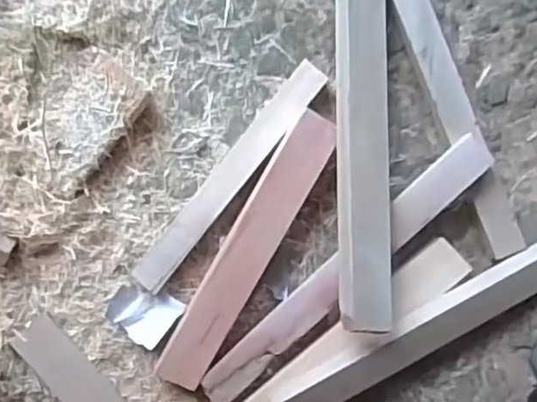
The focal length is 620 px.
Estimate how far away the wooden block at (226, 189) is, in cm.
77.3
